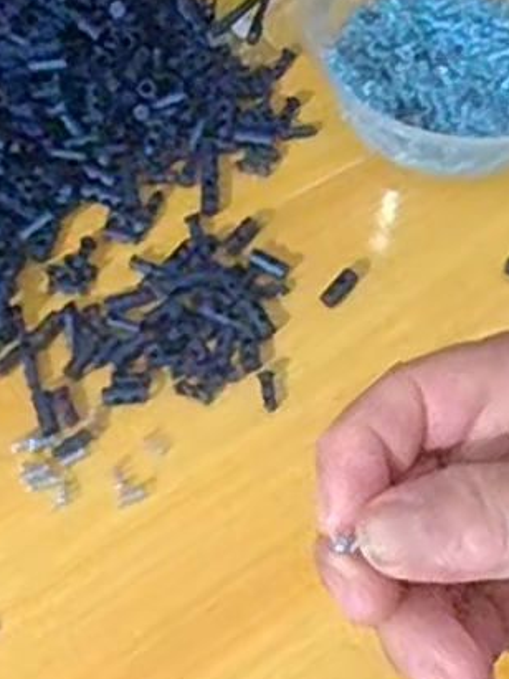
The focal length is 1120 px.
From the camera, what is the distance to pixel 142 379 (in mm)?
460

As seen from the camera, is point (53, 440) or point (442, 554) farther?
point (53, 440)

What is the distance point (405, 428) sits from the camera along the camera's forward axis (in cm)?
26.7

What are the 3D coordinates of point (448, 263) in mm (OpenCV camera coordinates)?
(86, -34, 490)

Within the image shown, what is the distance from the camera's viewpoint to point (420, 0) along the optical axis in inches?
20.37

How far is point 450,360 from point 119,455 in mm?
207

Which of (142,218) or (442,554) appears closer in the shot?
(442,554)

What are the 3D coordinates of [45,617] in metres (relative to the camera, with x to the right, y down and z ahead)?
(-0.078, 0.104, 0.429)

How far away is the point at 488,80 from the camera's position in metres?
0.50

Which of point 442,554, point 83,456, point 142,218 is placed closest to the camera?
point 442,554

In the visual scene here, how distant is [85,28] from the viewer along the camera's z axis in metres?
0.51

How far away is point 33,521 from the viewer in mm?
440

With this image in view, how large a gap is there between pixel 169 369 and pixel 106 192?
0.09 meters

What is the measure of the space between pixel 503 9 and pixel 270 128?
126mm

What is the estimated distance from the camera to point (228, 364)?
0.46 m

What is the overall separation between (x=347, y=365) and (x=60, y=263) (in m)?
0.13

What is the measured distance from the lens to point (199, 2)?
53.7cm

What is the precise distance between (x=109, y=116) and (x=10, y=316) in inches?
4.00

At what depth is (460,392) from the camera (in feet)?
0.89

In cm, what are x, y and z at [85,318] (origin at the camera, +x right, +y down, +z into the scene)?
(-7.1, -0.9, 47.2)

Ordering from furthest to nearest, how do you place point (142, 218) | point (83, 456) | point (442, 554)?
point (142, 218) → point (83, 456) → point (442, 554)

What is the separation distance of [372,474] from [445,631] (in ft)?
0.13

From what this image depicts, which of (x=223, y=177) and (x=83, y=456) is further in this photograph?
(x=223, y=177)
